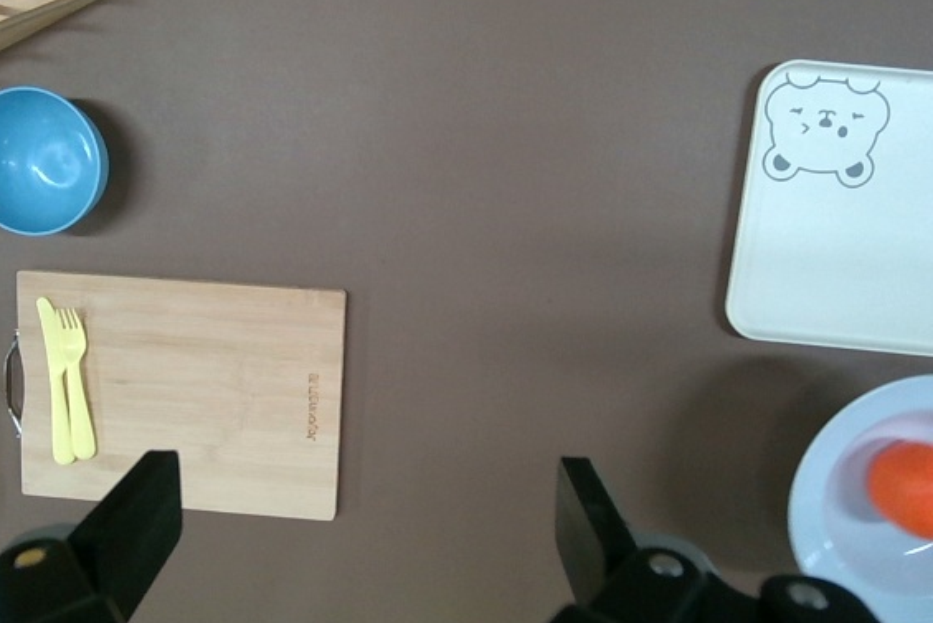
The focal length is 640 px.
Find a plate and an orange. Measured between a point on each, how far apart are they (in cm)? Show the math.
Plate: at (851, 501), depth ≈ 63.5 cm
Orange: at (907, 485), depth ≈ 58.4 cm
Gap in the image plane ≈ 3.9 cm
Depth gap = 63.5 - 58.4 = 5.1 cm
Straight-line distance = √(gap in the image plane² + depth gap²) = √(3.9² + 5.1²) = 6.4 cm
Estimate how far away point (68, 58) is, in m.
0.621
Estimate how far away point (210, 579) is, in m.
0.679
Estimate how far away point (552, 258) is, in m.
0.626
